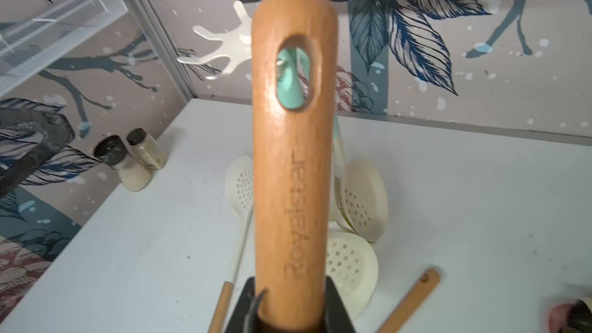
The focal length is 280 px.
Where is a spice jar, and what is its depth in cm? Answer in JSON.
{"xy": [112, 153], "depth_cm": 60.6}
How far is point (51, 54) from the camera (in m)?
0.513
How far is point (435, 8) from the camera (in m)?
0.512
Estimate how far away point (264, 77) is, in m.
0.065
